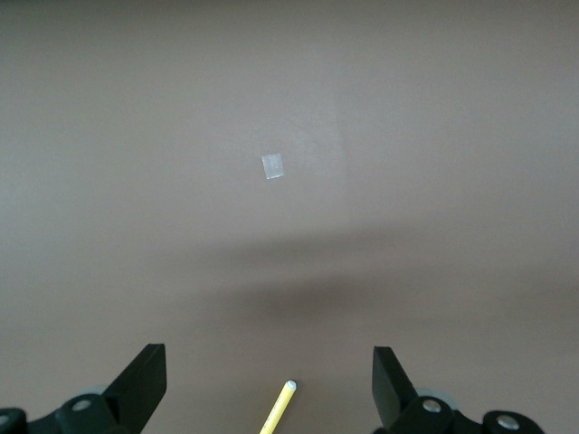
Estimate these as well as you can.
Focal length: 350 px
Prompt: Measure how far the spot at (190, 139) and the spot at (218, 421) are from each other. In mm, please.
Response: roughly 398 mm

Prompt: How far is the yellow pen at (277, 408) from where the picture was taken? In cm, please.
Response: That's 48.6 cm.

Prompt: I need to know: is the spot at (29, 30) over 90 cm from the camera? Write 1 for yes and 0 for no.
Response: 0

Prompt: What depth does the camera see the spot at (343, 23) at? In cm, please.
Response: It's about 43.2 cm away.

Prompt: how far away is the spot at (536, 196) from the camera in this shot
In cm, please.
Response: 44.8 cm from the camera.

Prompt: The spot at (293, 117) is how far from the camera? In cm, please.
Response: Looks like 44.8 cm.

